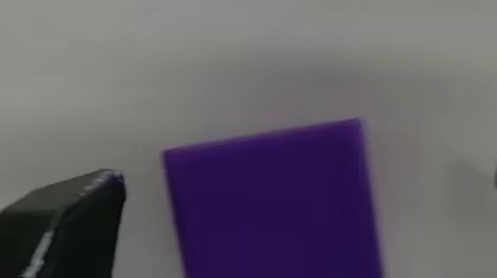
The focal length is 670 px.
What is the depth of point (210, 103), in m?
0.115
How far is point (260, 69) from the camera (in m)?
0.116
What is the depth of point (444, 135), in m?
0.113
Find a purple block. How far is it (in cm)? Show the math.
Pixel: (274, 210)
Opposite edges: (182, 249), (373, 217)
Span in pixels = √((373 - 182)² + (249 - 217)²) = 194 px
Actual span ≈ 2.8 cm
Distance from the camera = focal length · actual span / span in pixels = 670 · 2.8 / 194 = 9.7 cm
